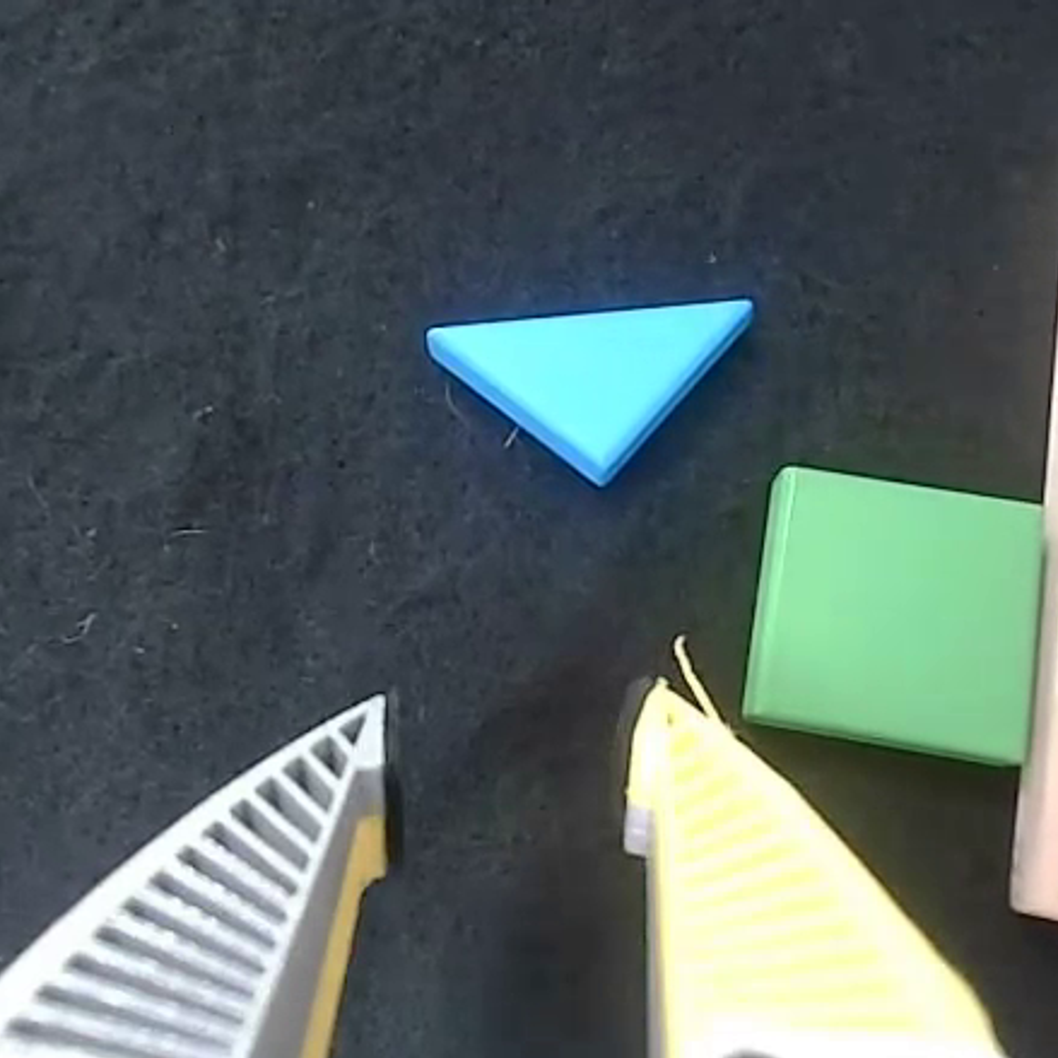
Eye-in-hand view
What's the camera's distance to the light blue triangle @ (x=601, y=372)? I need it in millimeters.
Approximately 159mm.
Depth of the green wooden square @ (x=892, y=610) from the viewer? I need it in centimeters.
Approximately 14.5cm.
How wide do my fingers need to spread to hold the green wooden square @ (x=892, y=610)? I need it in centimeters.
Approximately 3.5cm.
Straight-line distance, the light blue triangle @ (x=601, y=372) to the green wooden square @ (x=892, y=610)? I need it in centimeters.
Approximately 5.2cm.
